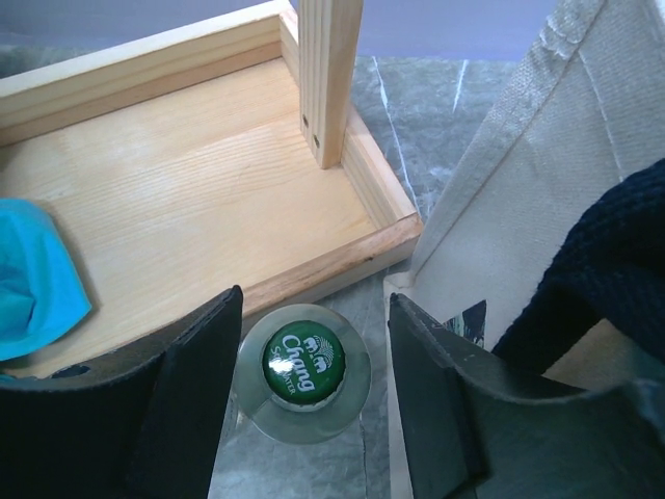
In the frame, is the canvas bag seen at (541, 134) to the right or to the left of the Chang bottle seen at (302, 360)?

Right.

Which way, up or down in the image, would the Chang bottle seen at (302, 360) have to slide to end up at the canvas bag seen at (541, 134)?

Up.

